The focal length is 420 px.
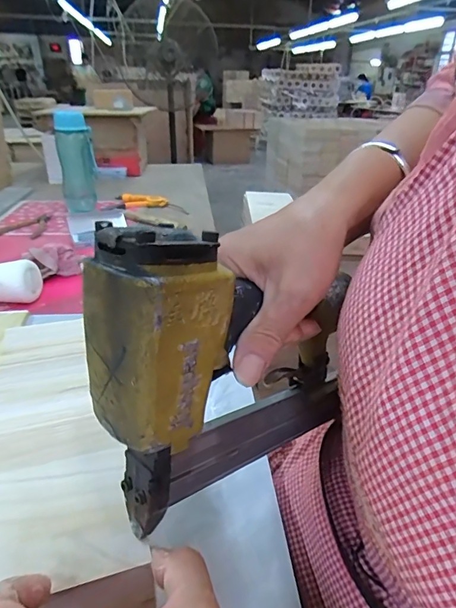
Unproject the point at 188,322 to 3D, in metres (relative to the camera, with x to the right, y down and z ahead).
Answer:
(-0.018, 0.008, 0.189)

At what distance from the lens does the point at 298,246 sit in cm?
24.1

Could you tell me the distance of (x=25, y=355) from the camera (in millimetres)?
392

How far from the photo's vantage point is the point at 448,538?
0.140m

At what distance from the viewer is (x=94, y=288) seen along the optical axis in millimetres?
192

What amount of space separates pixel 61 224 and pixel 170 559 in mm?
905

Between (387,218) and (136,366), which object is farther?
(387,218)

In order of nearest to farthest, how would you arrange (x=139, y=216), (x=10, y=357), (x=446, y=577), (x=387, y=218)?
(x=446, y=577), (x=387, y=218), (x=10, y=357), (x=139, y=216)

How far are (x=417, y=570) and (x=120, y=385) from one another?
138mm

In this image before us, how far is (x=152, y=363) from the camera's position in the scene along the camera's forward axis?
181 millimetres

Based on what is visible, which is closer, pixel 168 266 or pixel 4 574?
pixel 168 266

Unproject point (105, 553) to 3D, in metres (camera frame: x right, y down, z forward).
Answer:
(-0.067, 0.137, 0.230)

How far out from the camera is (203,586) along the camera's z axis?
20.6cm

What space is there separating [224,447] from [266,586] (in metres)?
0.103

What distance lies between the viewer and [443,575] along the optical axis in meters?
0.142

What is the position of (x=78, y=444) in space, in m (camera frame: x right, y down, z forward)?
(-0.107, 0.100, 0.300)

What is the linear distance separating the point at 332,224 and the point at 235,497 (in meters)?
0.220

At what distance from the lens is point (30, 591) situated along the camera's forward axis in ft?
0.647

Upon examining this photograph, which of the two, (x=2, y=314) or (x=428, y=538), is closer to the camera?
(x=428, y=538)

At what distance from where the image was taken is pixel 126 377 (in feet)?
0.611

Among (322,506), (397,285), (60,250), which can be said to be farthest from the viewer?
(60,250)

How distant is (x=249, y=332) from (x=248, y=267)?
0.125 feet

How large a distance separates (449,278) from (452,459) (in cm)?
6.3
